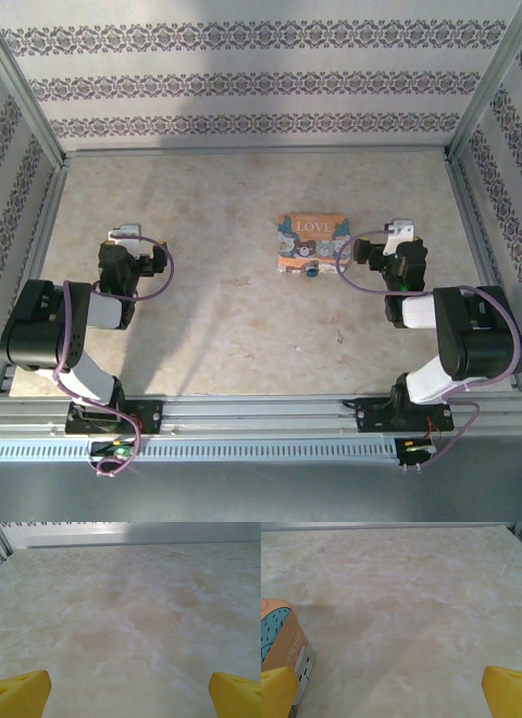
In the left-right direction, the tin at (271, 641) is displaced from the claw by 7.6 centimeters left.
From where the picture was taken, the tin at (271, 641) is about 12.0 centimeters away.
